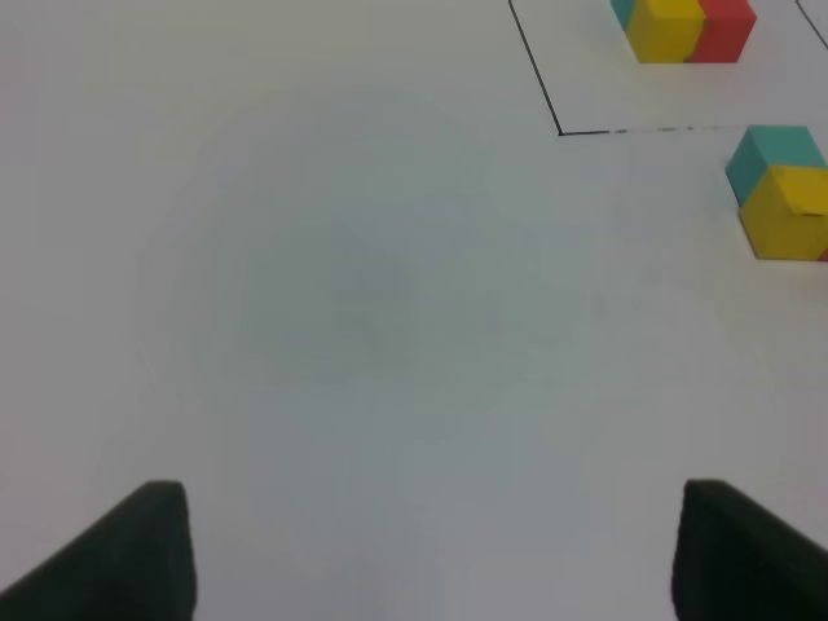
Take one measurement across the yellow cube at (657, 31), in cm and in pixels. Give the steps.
Physical size ≈ 5.3 cm
Edge pixels: (626, 31), (701, 31)
Size in pixels = 701 − 626 = 75 px
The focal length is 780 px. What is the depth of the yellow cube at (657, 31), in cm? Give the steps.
Depth = focal length × physical size / size in pixels = 780 × 5.3 / 75 = 55.1 cm
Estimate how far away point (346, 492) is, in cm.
36.2
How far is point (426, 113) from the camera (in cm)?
52.6
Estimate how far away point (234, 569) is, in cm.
33.8
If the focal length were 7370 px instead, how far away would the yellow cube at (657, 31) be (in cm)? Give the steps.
Depth = focal length × physical size / size in pixels = 7370 × 5.3 / 75 = 520.8 cm
